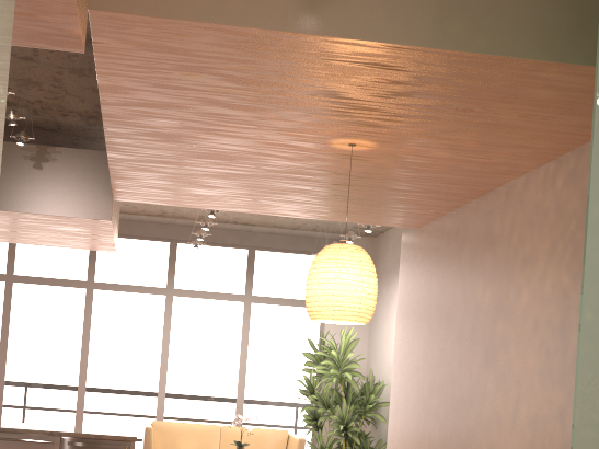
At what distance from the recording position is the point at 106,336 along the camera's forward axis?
39.9 ft

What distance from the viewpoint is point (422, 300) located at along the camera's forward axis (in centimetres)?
801

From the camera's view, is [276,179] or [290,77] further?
[276,179]

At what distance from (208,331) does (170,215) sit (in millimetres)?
1564

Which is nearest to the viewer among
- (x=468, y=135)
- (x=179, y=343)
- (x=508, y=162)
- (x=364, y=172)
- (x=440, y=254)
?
(x=468, y=135)

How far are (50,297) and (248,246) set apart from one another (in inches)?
103

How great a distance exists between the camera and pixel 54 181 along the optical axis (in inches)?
314

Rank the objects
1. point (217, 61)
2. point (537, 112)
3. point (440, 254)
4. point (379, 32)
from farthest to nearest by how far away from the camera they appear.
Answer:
point (440, 254), point (537, 112), point (217, 61), point (379, 32)

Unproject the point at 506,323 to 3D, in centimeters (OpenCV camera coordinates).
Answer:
(130, 63, 615)

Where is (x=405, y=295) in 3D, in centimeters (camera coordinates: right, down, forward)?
(92, 62, 852)

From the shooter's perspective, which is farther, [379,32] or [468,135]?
[468,135]

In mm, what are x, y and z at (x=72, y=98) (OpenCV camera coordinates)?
(-1701, -943, 7320)

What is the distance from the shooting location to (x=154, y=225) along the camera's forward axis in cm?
1242

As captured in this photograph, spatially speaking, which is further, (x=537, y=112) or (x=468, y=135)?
(x=468, y=135)

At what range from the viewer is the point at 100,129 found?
8214mm

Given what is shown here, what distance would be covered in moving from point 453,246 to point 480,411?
1.43 m

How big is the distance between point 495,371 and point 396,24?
9.52 ft

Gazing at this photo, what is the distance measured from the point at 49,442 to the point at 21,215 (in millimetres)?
2070

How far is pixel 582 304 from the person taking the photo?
2921 mm

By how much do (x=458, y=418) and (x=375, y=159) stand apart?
204 cm

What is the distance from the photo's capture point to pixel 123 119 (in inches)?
216

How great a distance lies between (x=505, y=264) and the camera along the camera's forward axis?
6.30m

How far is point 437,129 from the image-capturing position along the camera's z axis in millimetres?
5291
